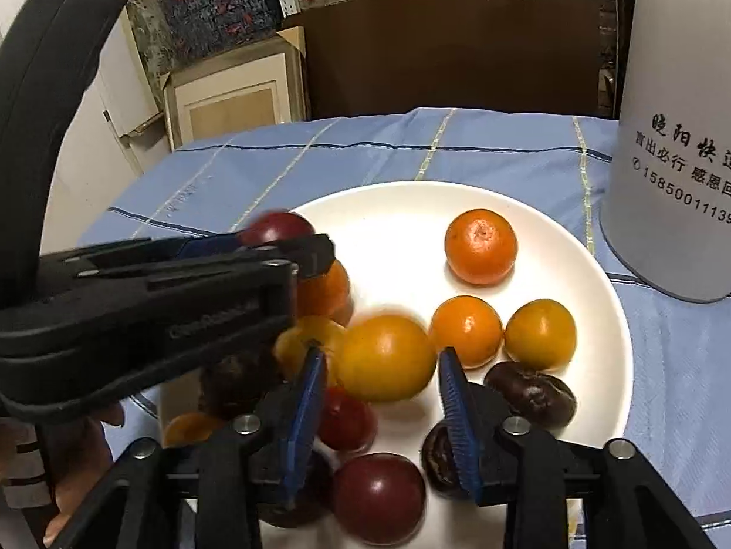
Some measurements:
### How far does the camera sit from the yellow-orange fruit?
It's roughly 111 mm from the lens.

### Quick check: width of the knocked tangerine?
The knocked tangerine: about 44 mm.

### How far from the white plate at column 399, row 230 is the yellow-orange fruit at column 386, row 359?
It's about 159 mm.

